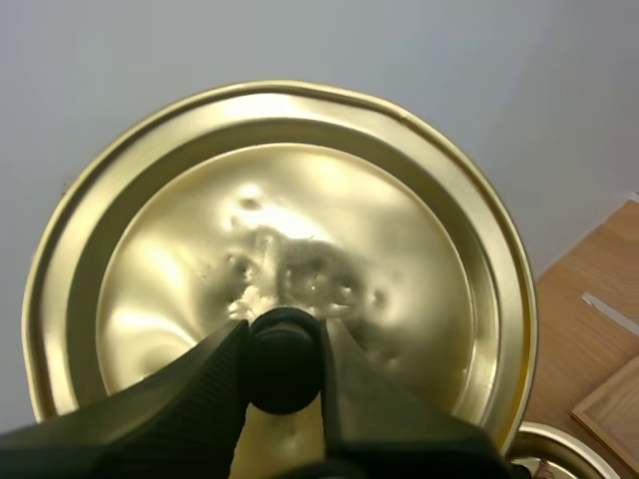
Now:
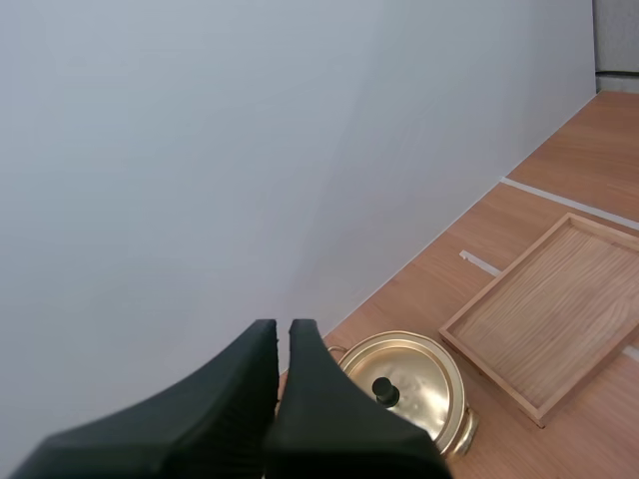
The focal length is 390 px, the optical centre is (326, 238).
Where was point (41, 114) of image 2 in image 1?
hidden
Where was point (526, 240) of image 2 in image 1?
out of view
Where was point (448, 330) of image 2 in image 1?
[586, 412]
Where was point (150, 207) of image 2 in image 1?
hidden
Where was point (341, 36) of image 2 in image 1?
[501, 37]
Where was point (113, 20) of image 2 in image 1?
[185, 43]
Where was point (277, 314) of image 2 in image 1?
hidden
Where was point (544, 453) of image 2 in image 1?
out of view
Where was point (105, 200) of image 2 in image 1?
hidden
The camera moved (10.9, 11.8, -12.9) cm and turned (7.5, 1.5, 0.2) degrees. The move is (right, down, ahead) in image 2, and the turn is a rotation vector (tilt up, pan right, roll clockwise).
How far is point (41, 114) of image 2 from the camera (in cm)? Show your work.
In image 1: hidden, so can't triangulate
Depth ~ 34.5 cm
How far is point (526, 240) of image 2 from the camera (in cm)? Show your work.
In image 1: out of view, so can't triangulate
Depth ~ 58.6 cm
